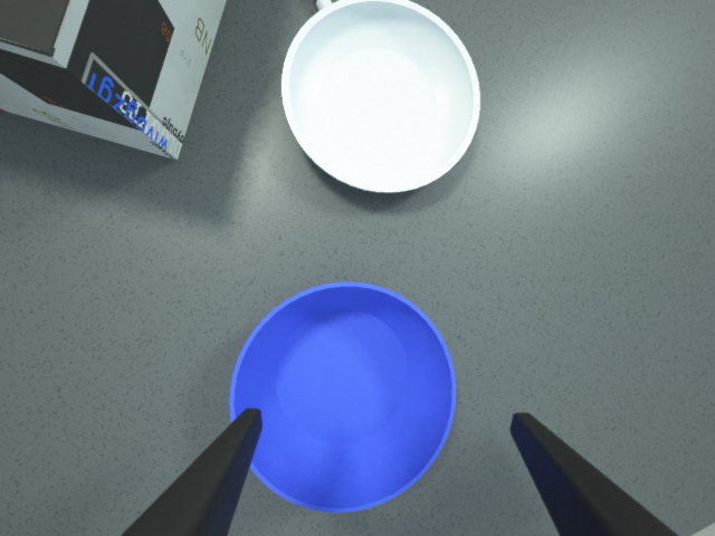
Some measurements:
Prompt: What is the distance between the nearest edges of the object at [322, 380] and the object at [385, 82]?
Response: 2.3 in.

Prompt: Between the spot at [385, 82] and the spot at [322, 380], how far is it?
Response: 8.1 in.

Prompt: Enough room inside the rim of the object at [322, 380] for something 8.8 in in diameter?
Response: No.

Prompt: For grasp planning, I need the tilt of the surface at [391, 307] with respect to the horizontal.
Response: 65°.

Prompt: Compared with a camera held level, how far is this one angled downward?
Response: 83°.

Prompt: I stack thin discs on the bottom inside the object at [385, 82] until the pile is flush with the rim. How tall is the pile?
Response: 0.7 in.

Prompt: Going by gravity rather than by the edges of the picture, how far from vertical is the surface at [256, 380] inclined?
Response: 28°.

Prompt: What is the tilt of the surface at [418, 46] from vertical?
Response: 58°.

